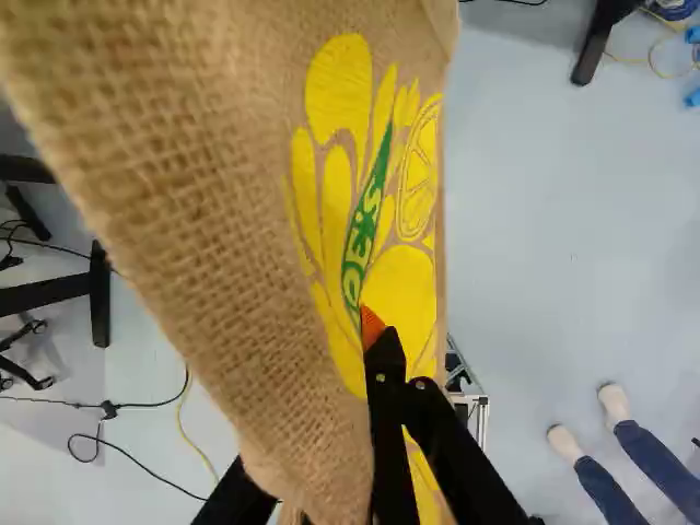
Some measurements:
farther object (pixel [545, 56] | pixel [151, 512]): pixel [151, 512]
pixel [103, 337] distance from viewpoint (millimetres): 1293
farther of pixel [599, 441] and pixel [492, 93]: pixel [599, 441]
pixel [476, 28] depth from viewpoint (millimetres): 935
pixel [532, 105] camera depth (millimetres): 974
